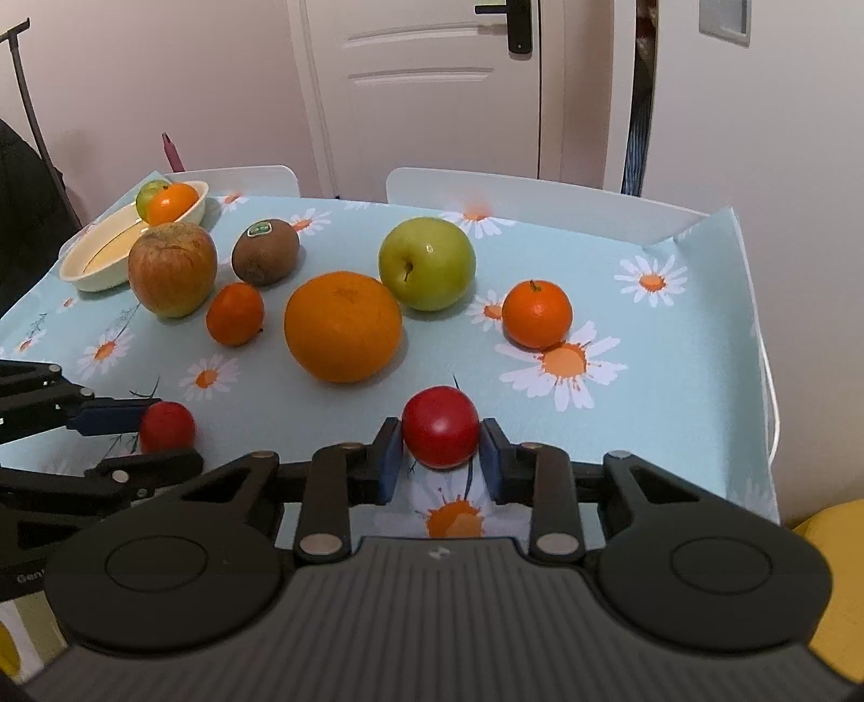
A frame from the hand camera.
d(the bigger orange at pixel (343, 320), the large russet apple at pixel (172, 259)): 14.7 cm
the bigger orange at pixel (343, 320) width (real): 5.7 cm
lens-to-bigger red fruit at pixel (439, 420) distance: 13.3 cm
